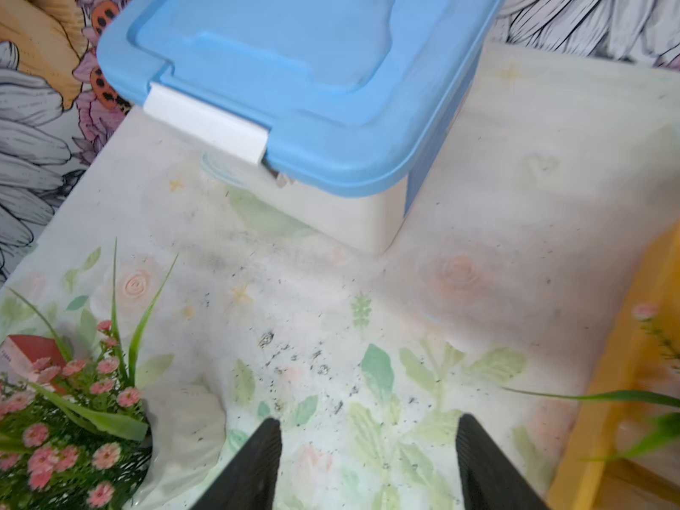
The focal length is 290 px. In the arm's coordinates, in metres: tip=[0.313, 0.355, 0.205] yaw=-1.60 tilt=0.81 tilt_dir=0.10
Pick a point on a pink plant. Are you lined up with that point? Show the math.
Pink plant: at (52, 423)
Going straight down, the gripper lands at: (392, 393)
Error right in the image: about -0.187 m
Error up in the image: about -0.011 m
Image right, in the arm's axes = (cos(yaw), sin(yaw)) = (cos(-1.60), sin(-1.60)) = (-0.029, -1.000)
Image up, in the arm's axes = (-sin(yaw), cos(yaw)) = (1.000, -0.029)
Move = error right * image right + error up * image up = -0.187 * (-0.029, -1.000) + (-0.011) * (1.000, -0.029) = (-0.006, 0.187) m
Goal = tip + move = (0.313, 0.355) + (-0.006, 0.187) = (0.307, 0.542) m
Length of the move = sqrt((-0.006)^2 + 0.187^2) = 0.187 m
Lined up (within 0.02 m)? 0.187 >= 0.02, so no
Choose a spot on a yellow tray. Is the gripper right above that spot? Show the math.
Yellow tray: at (671, 264)
Going straight down, the gripper lands at: (392, 393)
Error right in the image: about 0.209 m
Error up in the image: about 0.089 m
Image right, in the arm's axes = (cos(yaw), sin(yaw)) = (cos(-1.60), sin(-1.60)) = (-0.029, -1.000)
Image up, in the arm's axes = (-sin(yaw), cos(yaw)) = (1.000, -0.029)
Move = error right * image right + error up * image up = 0.209 * (-0.029, -1.000) + 0.089 * (1.000, -0.029) = (0.083, -0.212) m
Goal = tip + move = (0.313, 0.355) + (0.083, -0.212) = (0.396, 0.143) m
Length of the move = sqrt(0.083^2 + (-0.212)^2) = 0.228 m
Lined up (within 0.02 m)? 0.228 >= 0.02, so no
